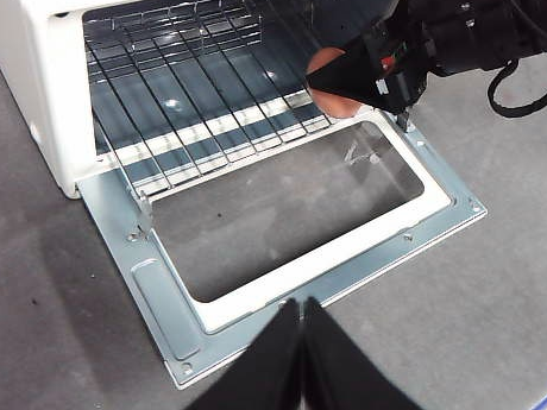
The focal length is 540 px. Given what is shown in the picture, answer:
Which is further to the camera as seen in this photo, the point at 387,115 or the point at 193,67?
the point at 387,115

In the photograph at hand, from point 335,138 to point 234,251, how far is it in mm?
161

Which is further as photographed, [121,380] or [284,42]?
[284,42]

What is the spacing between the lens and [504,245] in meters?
0.500

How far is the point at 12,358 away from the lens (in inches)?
14.38

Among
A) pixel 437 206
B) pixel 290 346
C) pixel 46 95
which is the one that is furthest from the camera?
pixel 437 206

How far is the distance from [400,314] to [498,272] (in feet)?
0.368

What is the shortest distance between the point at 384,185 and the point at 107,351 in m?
0.277

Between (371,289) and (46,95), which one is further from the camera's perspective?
(371,289)

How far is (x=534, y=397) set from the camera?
1.404ft

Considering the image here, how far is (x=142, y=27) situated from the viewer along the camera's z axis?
1.637ft

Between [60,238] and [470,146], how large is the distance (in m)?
0.401

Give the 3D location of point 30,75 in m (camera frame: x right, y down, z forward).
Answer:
(-0.136, -0.073, 0.310)

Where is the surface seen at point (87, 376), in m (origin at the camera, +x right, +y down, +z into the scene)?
(-0.122, 0.112, 0.369)

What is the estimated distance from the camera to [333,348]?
0.306 feet

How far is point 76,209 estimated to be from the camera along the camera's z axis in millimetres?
428

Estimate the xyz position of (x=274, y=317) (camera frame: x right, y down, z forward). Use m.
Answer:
(0.000, 0.023, 0.109)

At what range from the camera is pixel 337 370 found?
0.086 metres

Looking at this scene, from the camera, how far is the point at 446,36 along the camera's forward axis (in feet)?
1.124

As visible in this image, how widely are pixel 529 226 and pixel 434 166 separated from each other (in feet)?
0.377

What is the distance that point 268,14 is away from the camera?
55.1 cm

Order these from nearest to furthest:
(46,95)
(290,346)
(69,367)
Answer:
(290,346), (46,95), (69,367)

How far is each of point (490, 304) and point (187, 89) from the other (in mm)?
327
